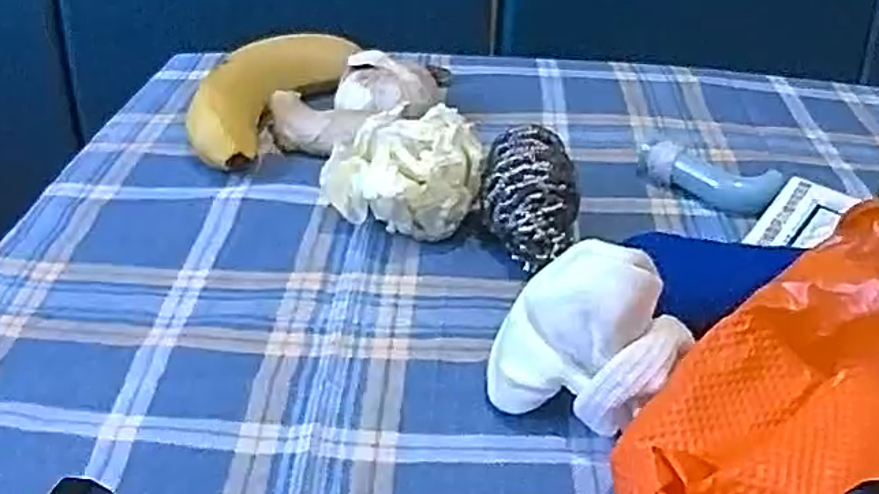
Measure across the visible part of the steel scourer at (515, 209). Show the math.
Real size ≈ 4.9 cm
Opposite edges: (486, 239), (570, 155)
Size in the image = √((570 − 486)² + (239 − 155)²) = 119 px
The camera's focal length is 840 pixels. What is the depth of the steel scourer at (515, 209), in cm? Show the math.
Distance from the camera = focal length × real size ÷ size in the image = 840 × 4.9 ÷ 119 = 34.6 cm
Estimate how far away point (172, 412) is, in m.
0.264
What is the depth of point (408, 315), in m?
0.317
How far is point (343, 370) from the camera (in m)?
0.289
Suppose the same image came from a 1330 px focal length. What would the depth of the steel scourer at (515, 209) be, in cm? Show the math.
Distance from the camera = focal length × real size ÷ size in the image = 1330 × 4.9 ÷ 119 = 54.8 cm
